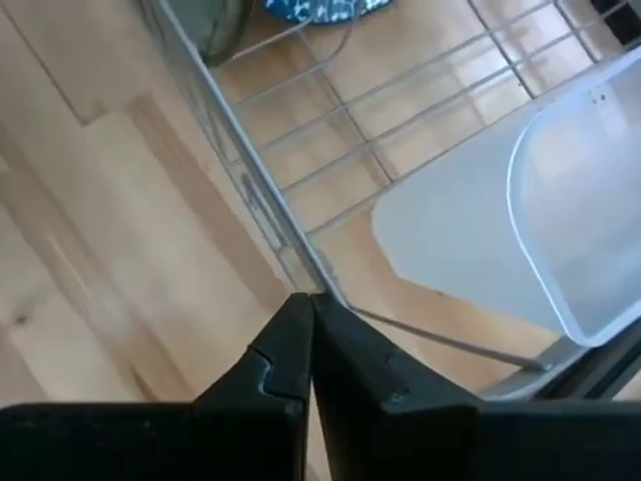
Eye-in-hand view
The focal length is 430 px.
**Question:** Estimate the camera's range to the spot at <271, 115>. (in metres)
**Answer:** About 0.259m.

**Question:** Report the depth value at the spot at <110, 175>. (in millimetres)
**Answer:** About 232mm.

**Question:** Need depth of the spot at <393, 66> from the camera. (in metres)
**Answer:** About 0.285m.

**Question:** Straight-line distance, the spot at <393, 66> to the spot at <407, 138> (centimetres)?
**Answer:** About 5.0cm.

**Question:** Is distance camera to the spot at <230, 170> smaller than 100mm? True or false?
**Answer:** False.

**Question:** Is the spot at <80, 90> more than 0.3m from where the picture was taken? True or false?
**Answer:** False.

